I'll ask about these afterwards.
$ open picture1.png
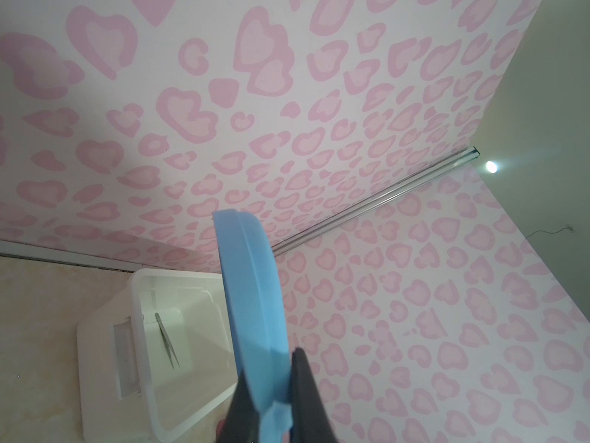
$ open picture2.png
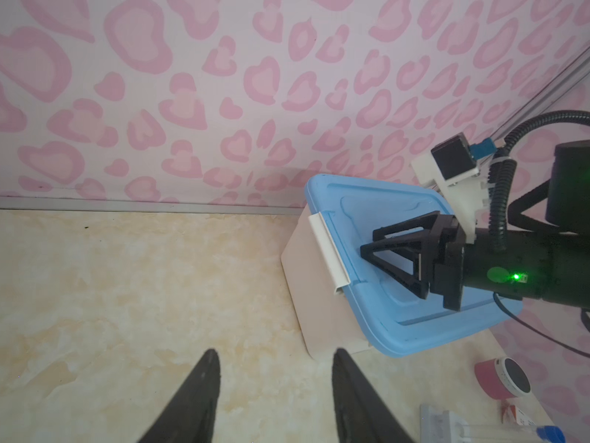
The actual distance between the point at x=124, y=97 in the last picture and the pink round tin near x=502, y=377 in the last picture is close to 77.0 centimeters.
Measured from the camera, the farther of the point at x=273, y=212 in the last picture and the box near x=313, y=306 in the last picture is the point at x=273, y=212 in the last picture.
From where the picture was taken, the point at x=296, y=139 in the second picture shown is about 46.4 centimeters away.
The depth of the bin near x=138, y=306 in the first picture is 36.0 centimeters.
